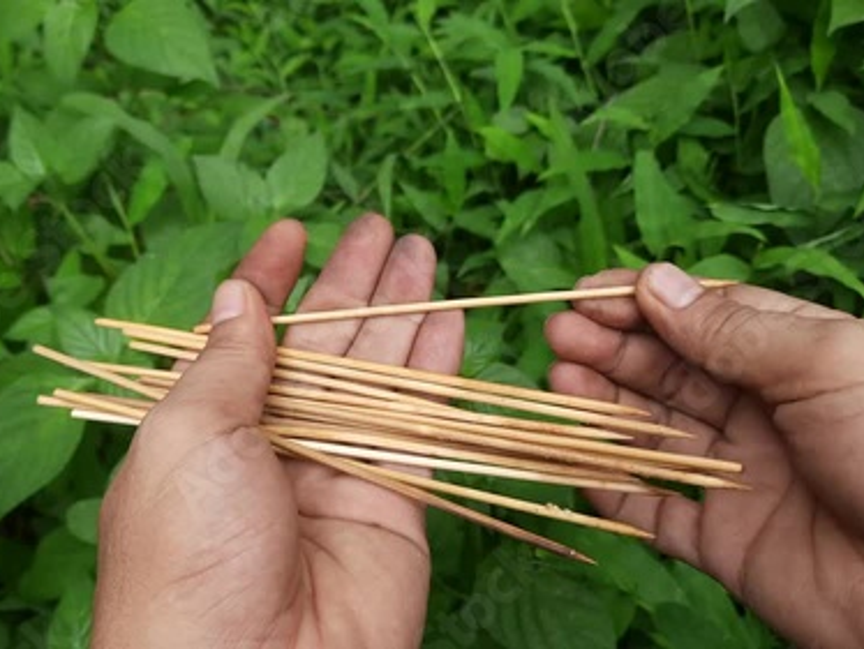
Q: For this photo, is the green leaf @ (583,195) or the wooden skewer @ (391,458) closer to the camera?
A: the wooden skewer
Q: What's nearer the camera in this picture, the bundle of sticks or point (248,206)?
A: the bundle of sticks
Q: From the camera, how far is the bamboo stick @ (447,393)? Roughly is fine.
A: 47 centimeters
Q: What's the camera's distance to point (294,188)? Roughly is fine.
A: 59 centimeters
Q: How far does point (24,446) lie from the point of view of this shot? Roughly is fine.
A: 49 centimeters
